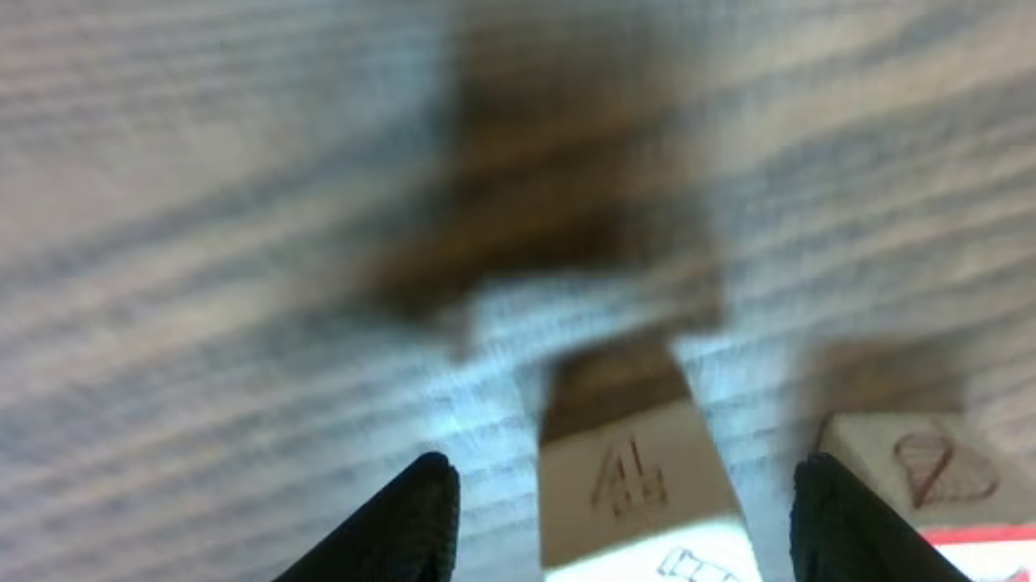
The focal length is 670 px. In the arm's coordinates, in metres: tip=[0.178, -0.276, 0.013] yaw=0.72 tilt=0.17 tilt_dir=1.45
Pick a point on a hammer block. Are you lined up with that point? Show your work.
Hammer block: at (648, 560)
Spot straight below the gripper: (593, 397)
Error right in the picture ≈ 0.004 m
Error up in the picture ≈ -0.009 m
Picture right, in the arm's axes = (cos(yaw), sin(yaw)) = (cos(0.72), sin(0.72)) = (0.752, 0.659)
Picture up, in the arm's axes = (-sin(yaw), cos(yaw)) = (-0.659, 0.752)
Move = error right · picture right + error up · picture up = 0.004 · (0.752, 0.659) + (-0.009) · (-0.659, 0.752) = (0.009, -0.004) m
Target = tip + move = (0.178, -0.276) + (0.009, -0.004) = (0.187, -0.280) m
Length of the move = √(0.009² + (-0.004)²) = 0.010 m
Lined up (within 0.02 m)? 0.010 < 0.02, so yes
